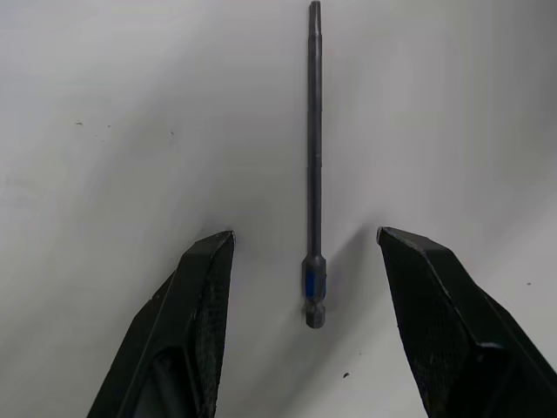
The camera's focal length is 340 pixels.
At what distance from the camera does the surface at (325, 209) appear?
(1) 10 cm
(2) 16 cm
(1) 10 cm
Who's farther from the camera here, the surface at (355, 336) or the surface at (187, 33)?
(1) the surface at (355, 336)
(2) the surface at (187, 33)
(1) the surface at (355, 336)
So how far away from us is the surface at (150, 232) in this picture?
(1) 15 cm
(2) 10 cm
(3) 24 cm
(2) 10 cm
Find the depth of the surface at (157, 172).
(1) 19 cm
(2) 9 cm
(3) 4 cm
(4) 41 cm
(2) 9 cm
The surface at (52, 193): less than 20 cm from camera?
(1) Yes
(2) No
(1) Yes
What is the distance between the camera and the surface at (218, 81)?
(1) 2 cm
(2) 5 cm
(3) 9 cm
(3) 9 cm
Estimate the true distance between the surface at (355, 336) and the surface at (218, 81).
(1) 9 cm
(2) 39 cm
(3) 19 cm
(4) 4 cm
(1) 9 cm
